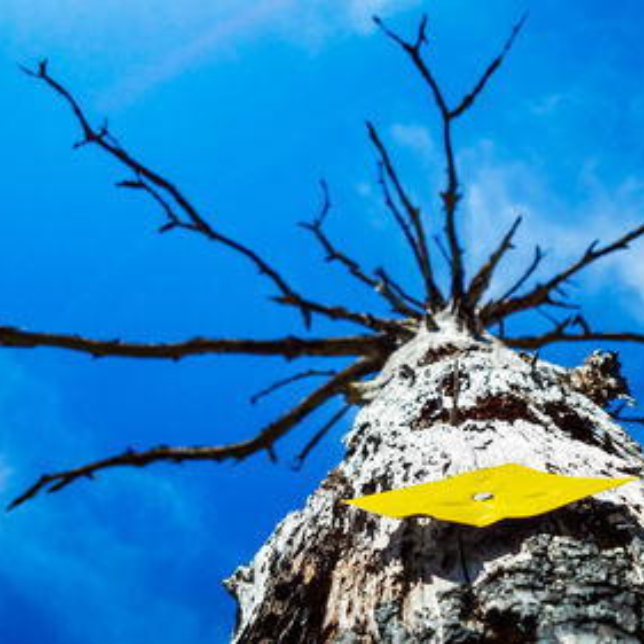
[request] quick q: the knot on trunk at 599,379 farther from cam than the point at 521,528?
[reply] Yes
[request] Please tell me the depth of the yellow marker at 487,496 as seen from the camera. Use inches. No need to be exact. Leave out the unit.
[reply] 17
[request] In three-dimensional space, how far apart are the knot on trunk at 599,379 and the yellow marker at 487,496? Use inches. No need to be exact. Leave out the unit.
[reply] 18
